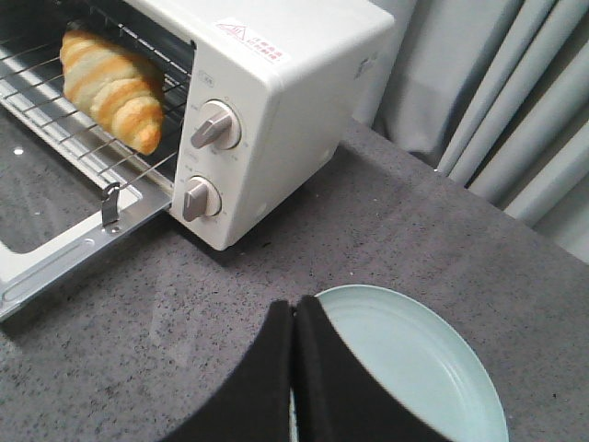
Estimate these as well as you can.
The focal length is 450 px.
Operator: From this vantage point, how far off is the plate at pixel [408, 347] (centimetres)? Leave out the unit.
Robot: 42.1
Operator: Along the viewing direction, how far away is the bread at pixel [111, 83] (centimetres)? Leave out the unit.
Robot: 36.6
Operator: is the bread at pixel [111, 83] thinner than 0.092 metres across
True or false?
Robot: true
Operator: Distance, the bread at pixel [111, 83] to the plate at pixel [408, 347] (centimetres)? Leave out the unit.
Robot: 34.6
